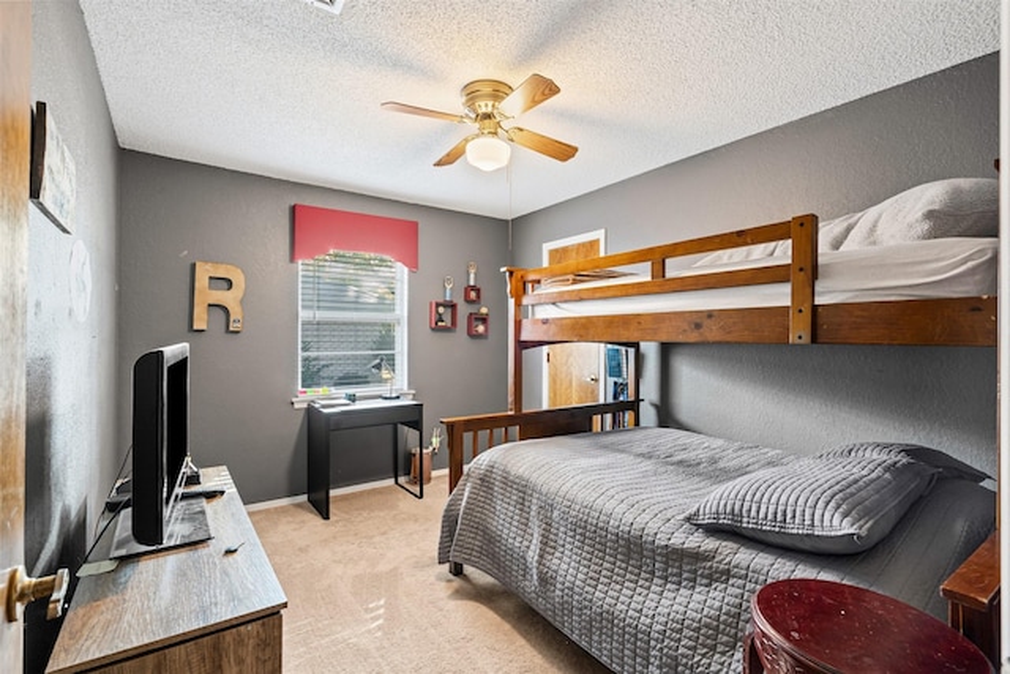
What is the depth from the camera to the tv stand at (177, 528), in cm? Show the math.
Edges: (113, 536), (208, 519)
Real size parallel to the image plane ≈ 29.4 cm
Size in pixels = √((208 − 113)² + (536 − 519)²) = 97 px
Focal length ≈ 500 px
Depth = focal length × real size ÷ size in pixels = 500 × 29.4 ÷ 97 = 151.5 cm
